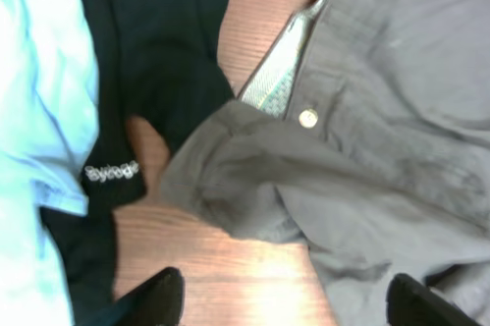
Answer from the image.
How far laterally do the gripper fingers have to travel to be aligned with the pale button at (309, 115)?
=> right: 21 mm
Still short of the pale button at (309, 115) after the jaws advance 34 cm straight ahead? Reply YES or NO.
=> NO
